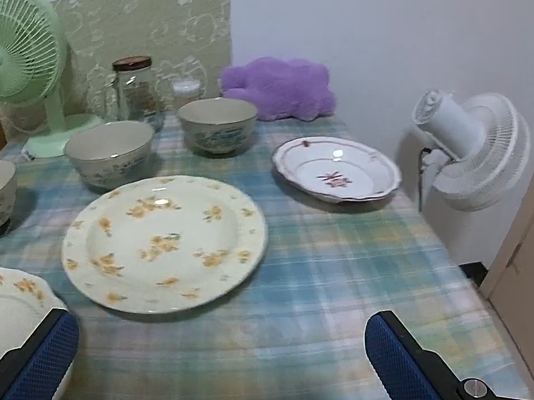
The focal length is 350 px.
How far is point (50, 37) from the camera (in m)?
0.430
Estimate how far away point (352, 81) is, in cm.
70.8
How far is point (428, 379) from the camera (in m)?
0.068
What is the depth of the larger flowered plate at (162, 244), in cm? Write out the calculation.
Actual size: about 20.3 cm
Edges: (63, 261), (266, 228)
Apparent size = sqrt((266 - 63)^2 + (261 - 228)^2) = 206 px
Depth = focal length * actual size / apparent size = 350 * 20.3 / 206 = 34.5 cm
